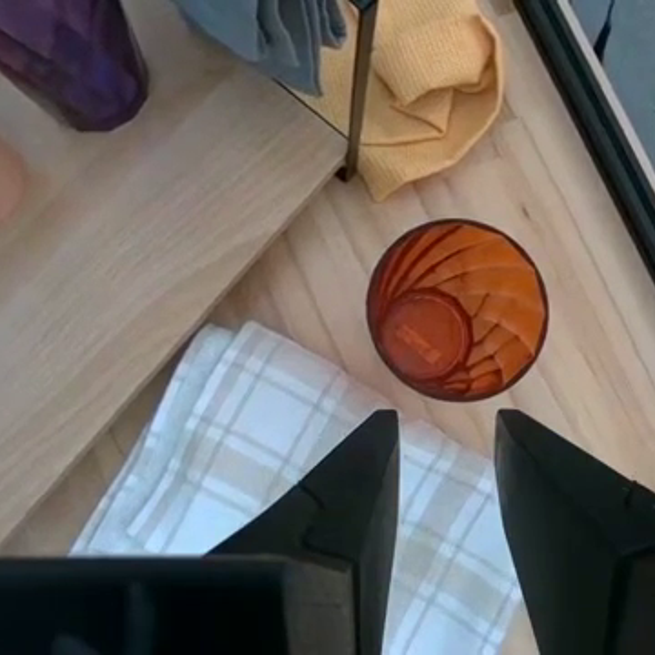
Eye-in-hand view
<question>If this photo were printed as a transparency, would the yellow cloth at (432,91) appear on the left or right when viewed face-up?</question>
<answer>Right</answer>
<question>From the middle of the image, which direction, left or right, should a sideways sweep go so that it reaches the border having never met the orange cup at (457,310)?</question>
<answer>Left</answer>
